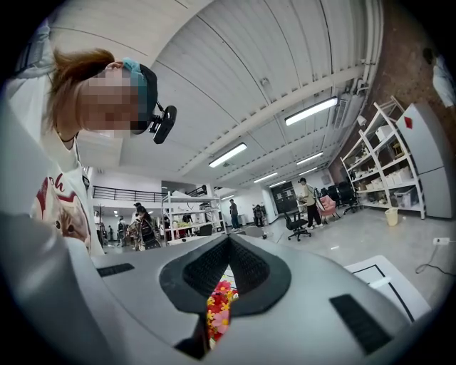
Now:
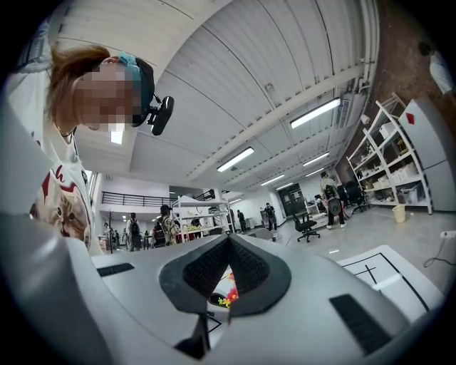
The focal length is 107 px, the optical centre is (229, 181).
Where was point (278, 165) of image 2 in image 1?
[272, 162]
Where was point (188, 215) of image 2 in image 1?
[178, 211]
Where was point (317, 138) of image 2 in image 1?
[312, 137]
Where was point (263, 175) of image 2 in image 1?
[256, 172]
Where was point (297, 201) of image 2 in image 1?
[289, 199]
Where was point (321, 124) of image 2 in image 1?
[317, 123]
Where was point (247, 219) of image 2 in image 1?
[239, 216]
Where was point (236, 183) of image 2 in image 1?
[228, 179]
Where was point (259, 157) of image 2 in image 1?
[252, 153]
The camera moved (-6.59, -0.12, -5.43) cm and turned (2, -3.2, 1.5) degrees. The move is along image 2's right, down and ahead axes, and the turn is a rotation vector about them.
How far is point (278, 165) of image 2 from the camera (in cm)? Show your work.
In image 1: (272, 162)
Lens distortion: small
Corrected for the turn = (272, 162) rotated by (-2, 3.2, -1.5) degrees = (278, 164)
Parallax in y = 164 - 165 = -1 px, too small to triangulate
Estimated depth ≈ 463.4 cm
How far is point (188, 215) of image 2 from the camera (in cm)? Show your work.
In image 1: (178, 211)
Lens distortion: small
Corrected for the turn = (178, 211) rotated by (-2, 3.2, -1.5) degrees = (185, 216)
Parallax in x = 185 - 188 = -3 px, too small to triangulate
Estimated depth ≈ 314.4 cm
